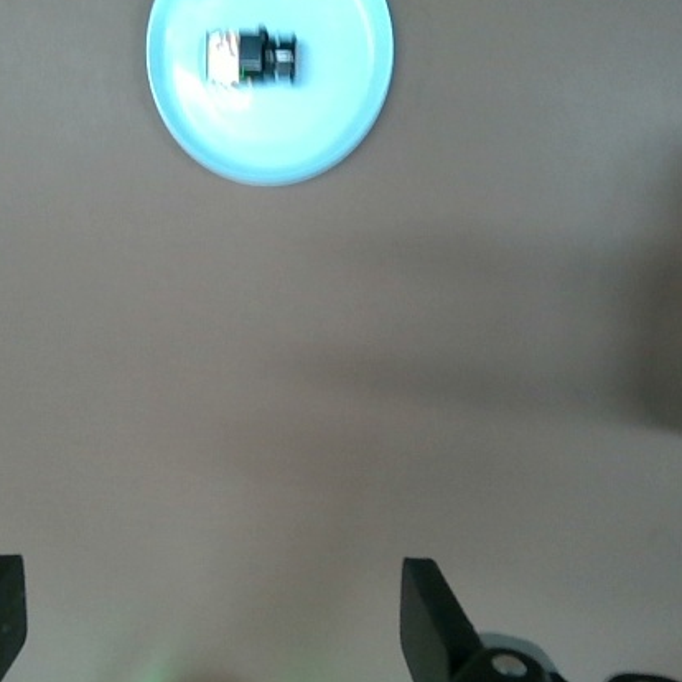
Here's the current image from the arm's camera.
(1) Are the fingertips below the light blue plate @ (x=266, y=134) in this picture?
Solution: yes
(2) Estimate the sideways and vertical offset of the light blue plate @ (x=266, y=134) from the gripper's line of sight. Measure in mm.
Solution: 19 to the right, 203 up
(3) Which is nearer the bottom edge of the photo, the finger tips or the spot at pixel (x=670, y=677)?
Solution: the spot at pixel (x=670, y=677)
